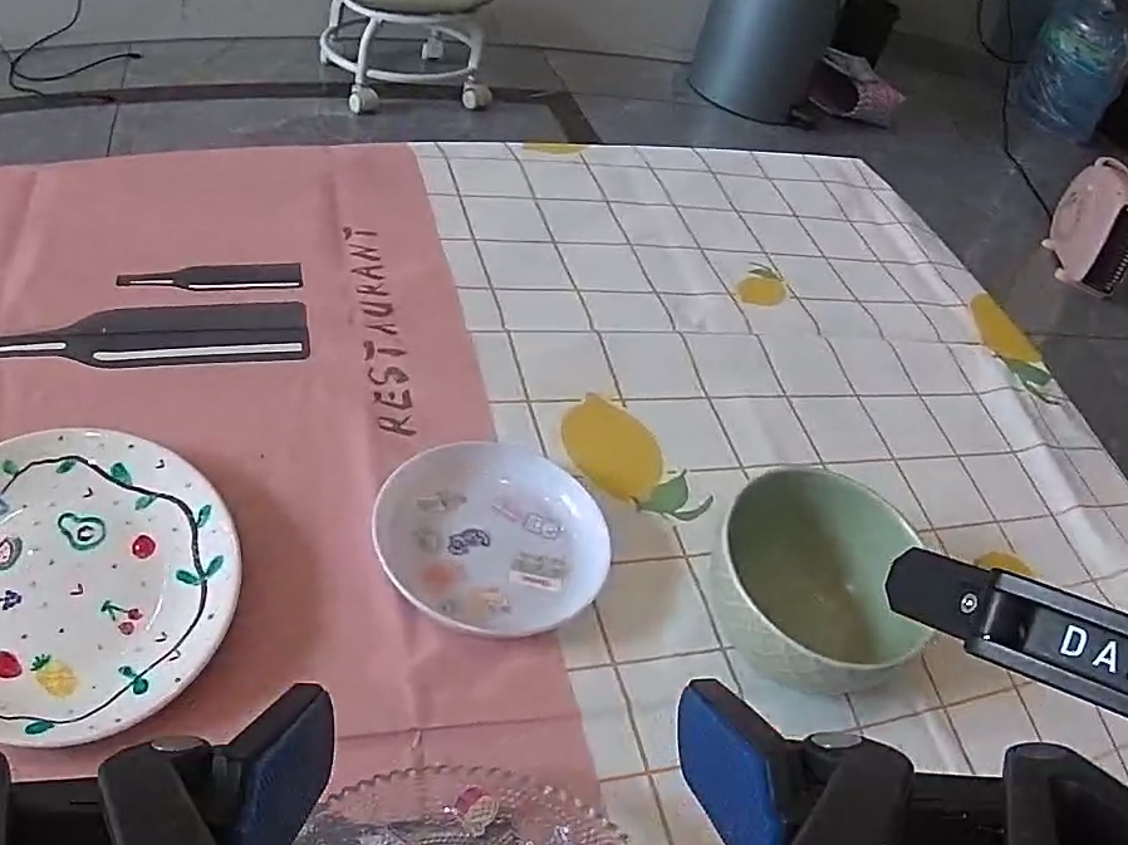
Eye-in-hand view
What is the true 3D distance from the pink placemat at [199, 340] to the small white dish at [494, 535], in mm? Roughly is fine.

approximately 182 millimeters

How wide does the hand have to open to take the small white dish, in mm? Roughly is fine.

approximately 101 millimeters

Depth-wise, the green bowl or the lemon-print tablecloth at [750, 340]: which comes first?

the green bowl

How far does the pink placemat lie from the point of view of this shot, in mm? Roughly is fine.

approximately 450 millimeters

